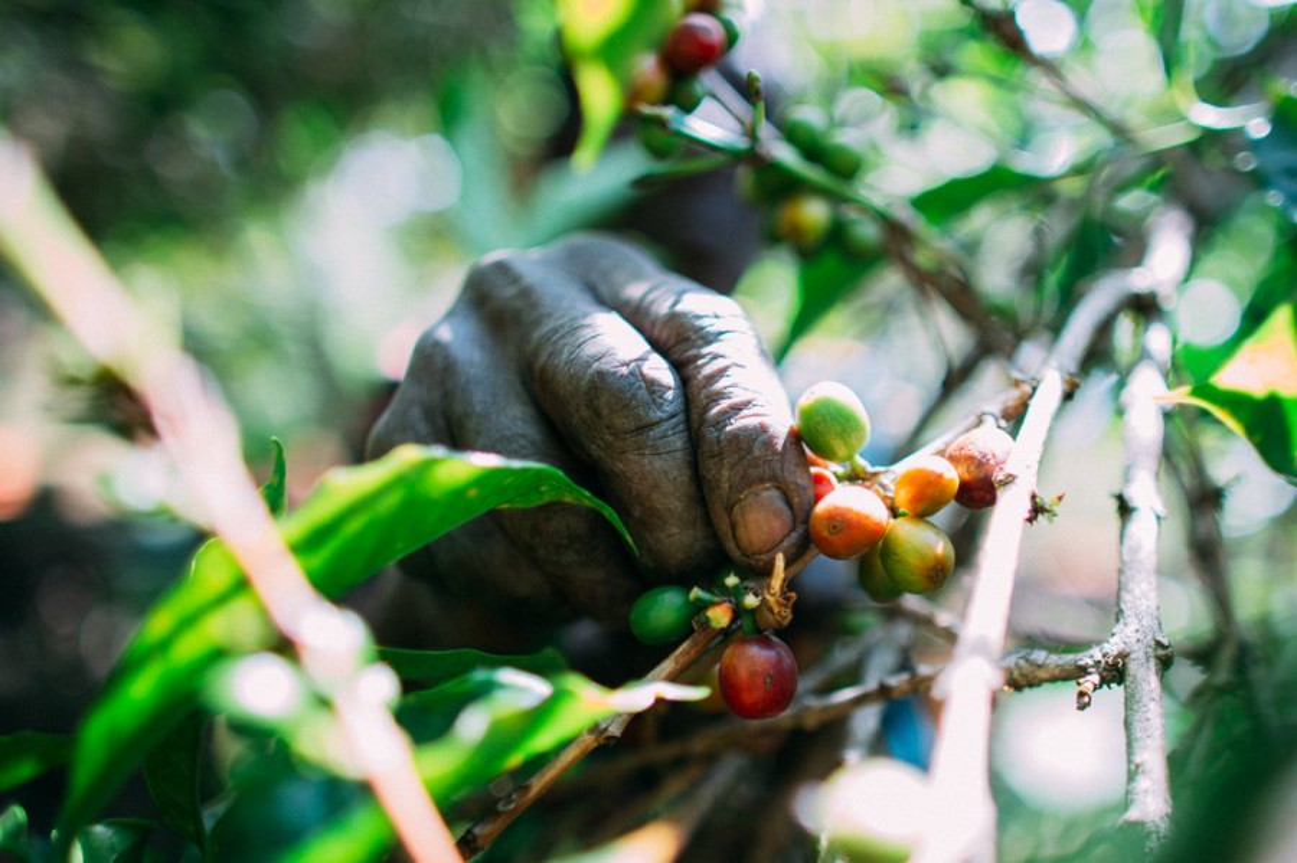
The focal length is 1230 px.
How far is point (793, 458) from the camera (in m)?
0.23
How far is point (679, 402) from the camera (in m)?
0.24
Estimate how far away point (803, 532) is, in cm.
22.6
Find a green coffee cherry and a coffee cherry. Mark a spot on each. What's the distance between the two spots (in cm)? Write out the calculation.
Green coffee cherry: at (832, 421), depth ≈ 22.2 cm
Coffee cherry: at (757, 676), depth ≈ 21.3 cm
Offset across the image ≈ 4.6 cm
Depth offset = 22.2 - 21.3 = 0.9 cm
Distance = √(offset across the image² + depth offset²) = √(4.6² + 0.9²) = 4.7 cm
